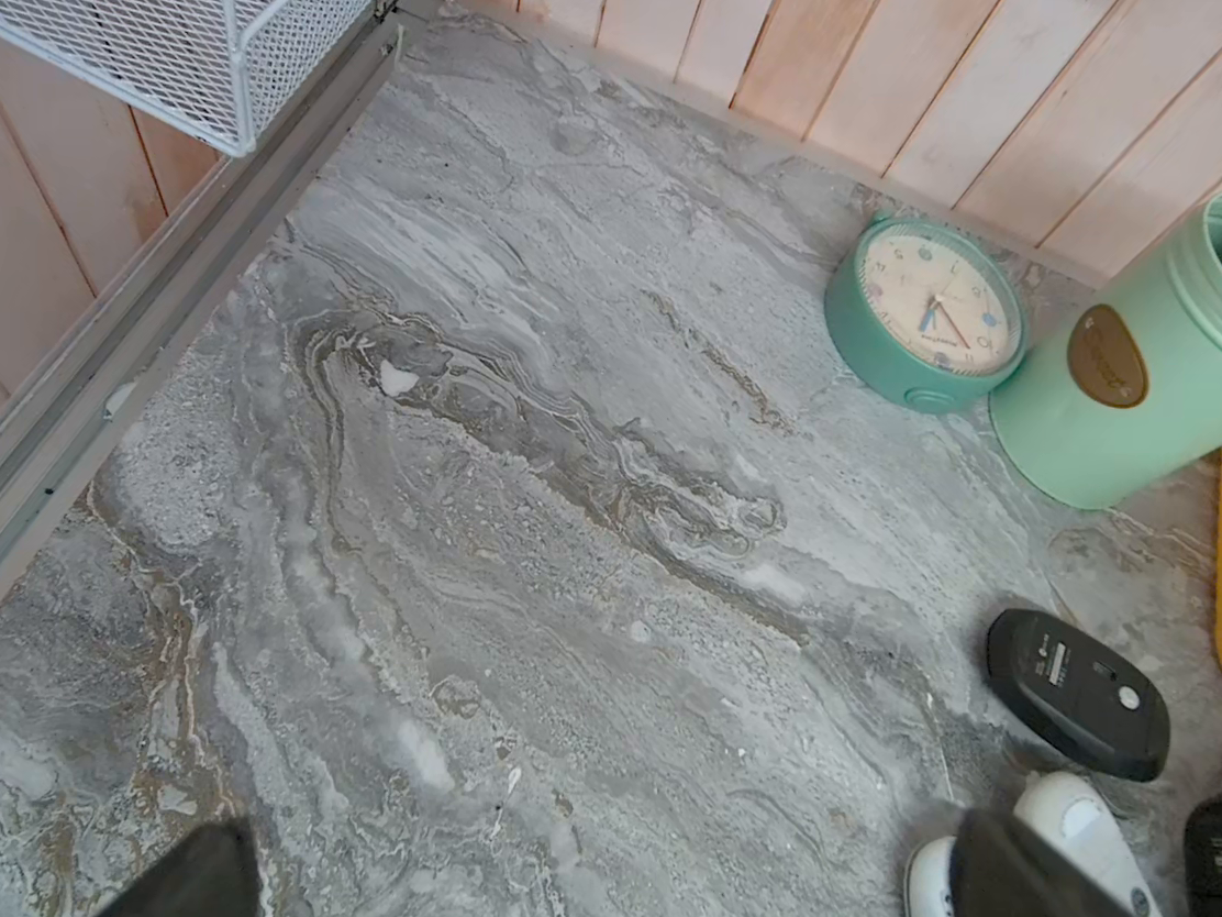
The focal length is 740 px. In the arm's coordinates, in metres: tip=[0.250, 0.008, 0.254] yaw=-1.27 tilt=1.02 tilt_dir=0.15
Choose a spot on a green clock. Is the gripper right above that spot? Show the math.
Green clock: pixel (925, 323)
Where the gripper would land: (468, 874)
Gap right in the picture ≈ 0.254 m
Gap up in the picture ≈ 0.275 m
Picture right, in the arm's axes = (cos(yaw), sin(yaw)) = (cos(-1.27), sin(-1.27)) = (0.296, -0.955)
Picture up, in the arm's axes = (-sin(yaw), cos(yaw)) = (0.955, 0.296)
Move = gap right × picture right + gap up × picture up = 0.254 × (0.296, -0.955) + 0.275 × (0.955, 0.296) = (0.338, -0.161) m
Goal = tip + move = (0.250, 0.008) + (0.338, -0.161) = (0.588, -0.153) m
Distance to move = √(0.338² + (-0.161)²) = 0.374 m
Lined up (within 0.02 m)? 0.374 ≥ 0.02, so no
